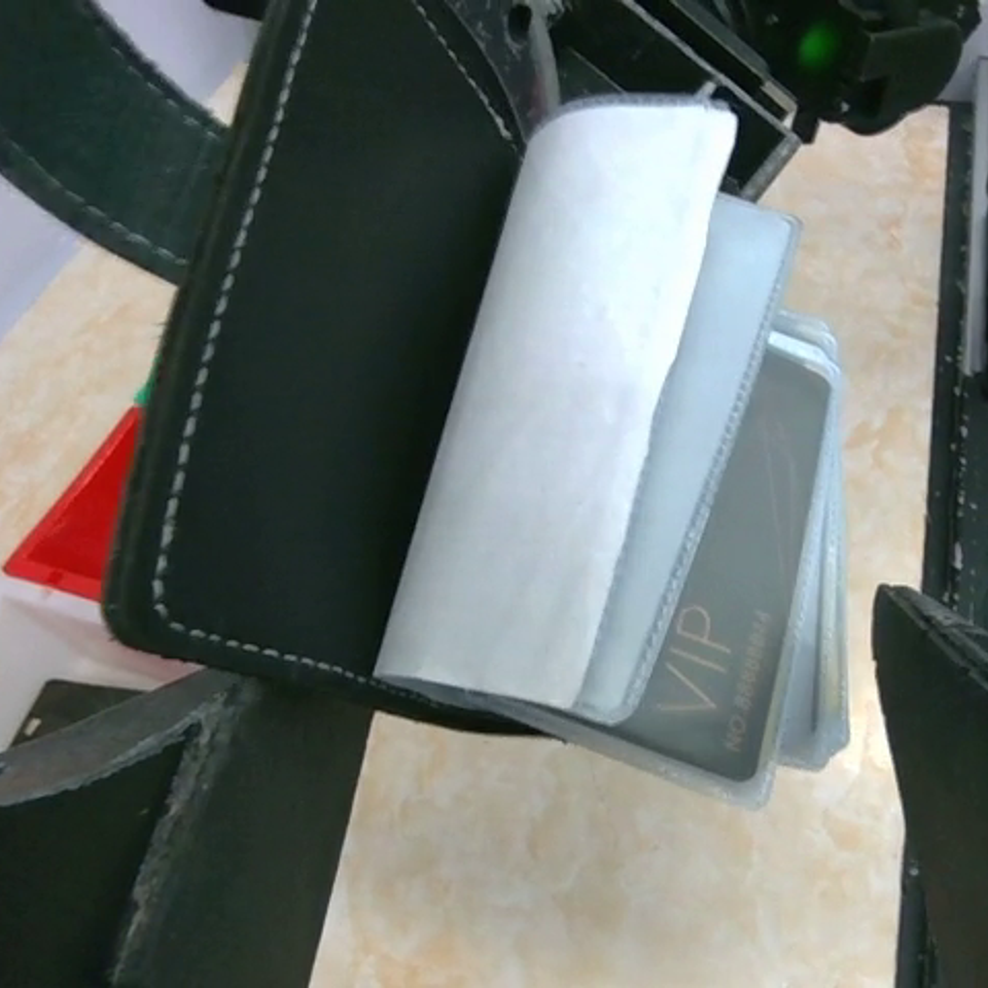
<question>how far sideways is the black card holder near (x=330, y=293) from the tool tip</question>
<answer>left 3.6 centimetres</answer>
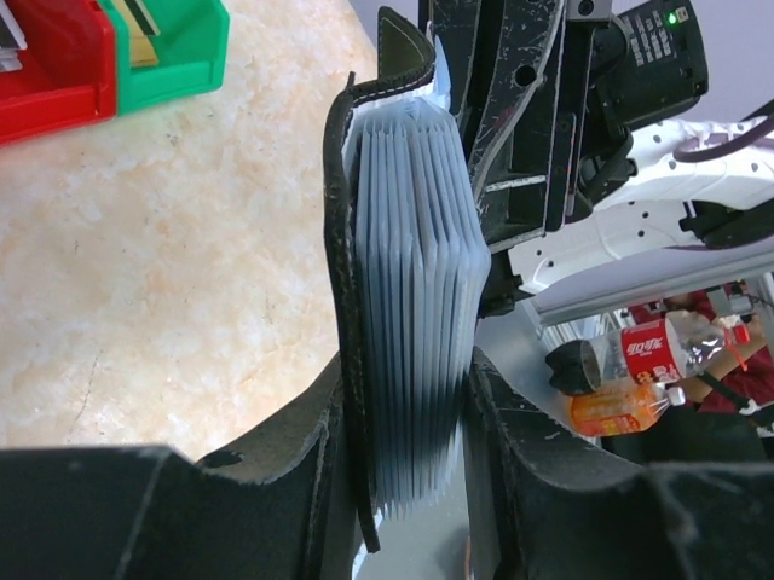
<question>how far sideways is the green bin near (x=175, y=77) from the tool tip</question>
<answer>left 19.9 centimetres</answer>
